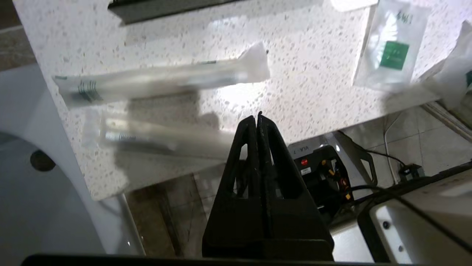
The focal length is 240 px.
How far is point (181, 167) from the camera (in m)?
0.279
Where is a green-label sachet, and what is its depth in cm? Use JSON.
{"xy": [392, 48], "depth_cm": 26.8}
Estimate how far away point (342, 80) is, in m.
0.283
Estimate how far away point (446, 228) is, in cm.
25.0
